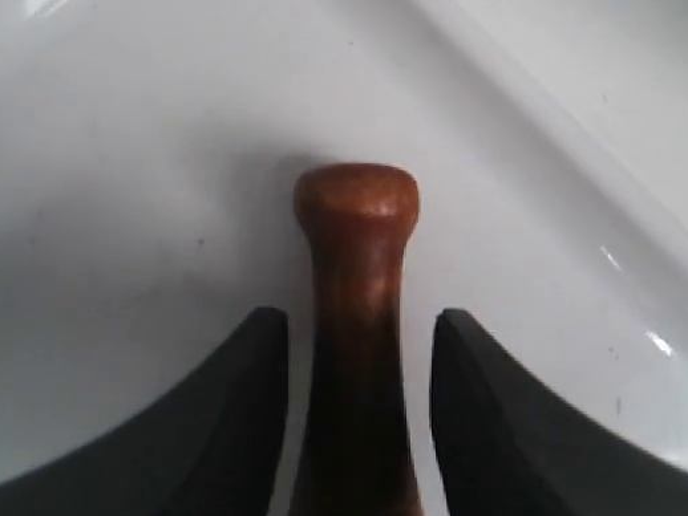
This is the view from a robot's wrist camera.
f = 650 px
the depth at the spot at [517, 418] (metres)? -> 0.080
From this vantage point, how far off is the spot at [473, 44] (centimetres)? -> 15.5
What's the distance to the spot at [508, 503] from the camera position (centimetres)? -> 7.3
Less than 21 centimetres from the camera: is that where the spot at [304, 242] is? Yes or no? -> Yes
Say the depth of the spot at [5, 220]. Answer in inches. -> 5.7
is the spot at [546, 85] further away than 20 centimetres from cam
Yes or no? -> No
